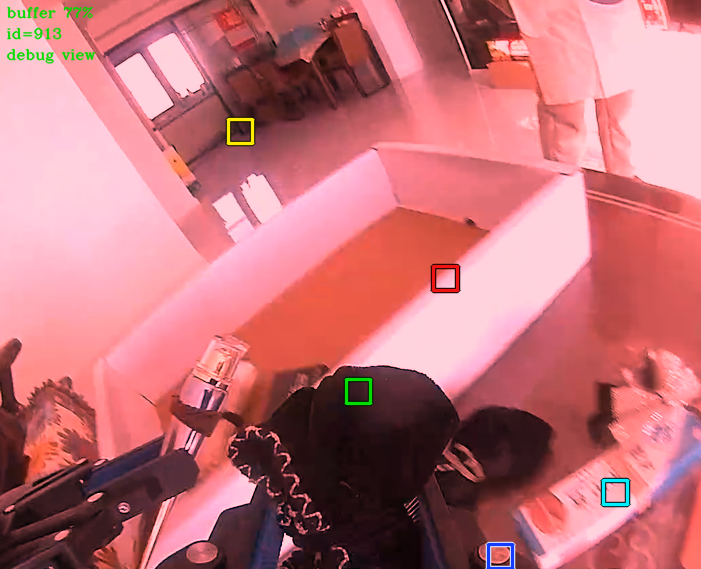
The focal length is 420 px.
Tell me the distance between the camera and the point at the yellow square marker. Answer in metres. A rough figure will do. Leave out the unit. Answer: 4.85
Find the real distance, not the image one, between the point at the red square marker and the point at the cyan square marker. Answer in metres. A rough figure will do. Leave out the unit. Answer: 0.18
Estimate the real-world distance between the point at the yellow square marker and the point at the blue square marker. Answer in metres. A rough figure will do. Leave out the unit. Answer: 5.36
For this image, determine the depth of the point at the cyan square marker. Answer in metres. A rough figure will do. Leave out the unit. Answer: 0.19
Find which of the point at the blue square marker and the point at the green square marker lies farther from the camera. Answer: point at the green square marker
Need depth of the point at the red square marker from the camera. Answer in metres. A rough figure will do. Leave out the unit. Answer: 0.29
